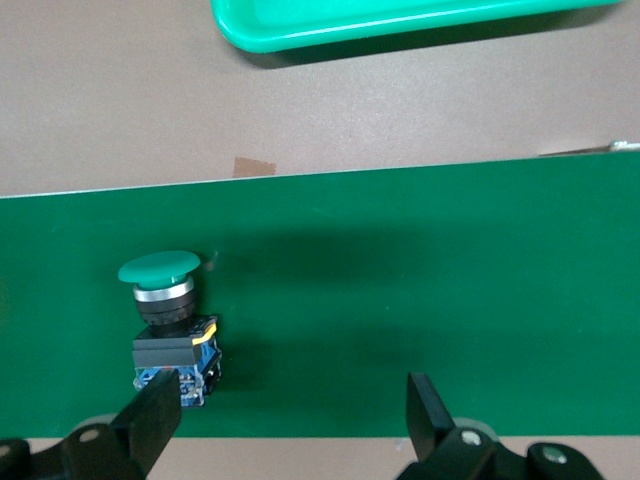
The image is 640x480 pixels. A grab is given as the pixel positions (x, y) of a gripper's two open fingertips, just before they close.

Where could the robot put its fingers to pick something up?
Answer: [[135, 326], [230, 316]]

